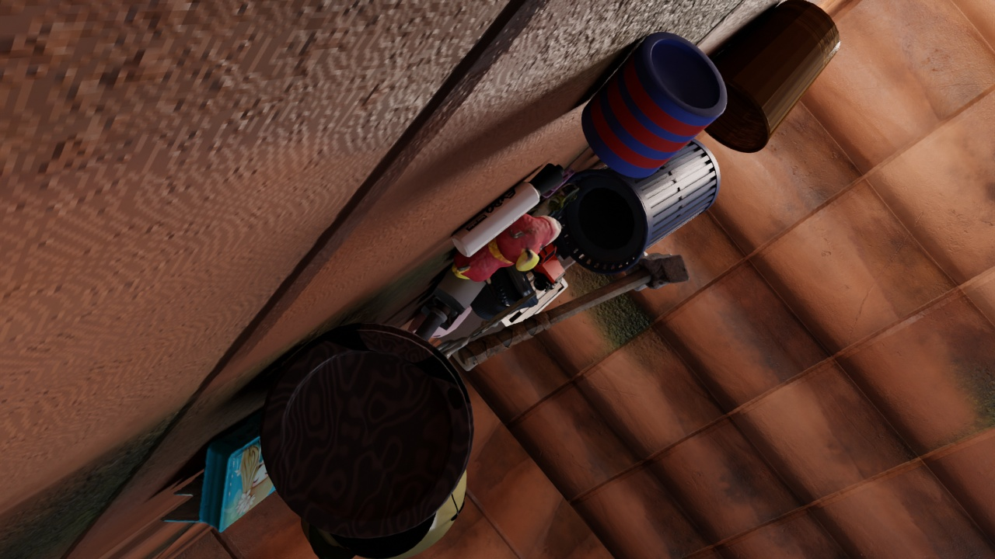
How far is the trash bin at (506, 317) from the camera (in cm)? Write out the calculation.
Edges: (439, 346), (568, 285)
Real size across the line of sight ≈ 23.6 cm
Size in pixels = √((568 − 439)² + (346 − 285)²) = 143 px
Focal length ≈ 710 px
Distance = focal length × real size / size in pixels = 710 × 23.6 / 143 = 117.2 cm
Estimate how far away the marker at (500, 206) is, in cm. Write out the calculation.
Edges: (455, 249), (561, 166)
Real size across the line of sight ≈ 12.4 cm
Size in pixels = √((561 − 455)² + (249 − 166)²) = 135 px
Distance = focal length × real size / size in pixels = 710 × 12.4 / 135 = 65.2 cm
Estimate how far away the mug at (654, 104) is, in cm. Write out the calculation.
Edges: (704, 53), (599, 159)
Real size across the line of sight ≈ 11.2 cm
Size in pixels = √((704 − 599)² + (159 − 53)²) = 149 px
Distance = focal length × real size / size in pixels = 710 × 11.2 / 149 = 53.4 cm
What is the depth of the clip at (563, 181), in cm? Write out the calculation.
Edges: (572, 168), (544, 197)
Real size across the line of sight ≈ 4.6 cm
Size in pixels = √((572 − 544)² + (197 − 168)²) = 40 px
Distance = focal length × real size / size in pixels = 710 × 4.6 / 40 = 81.6 cm
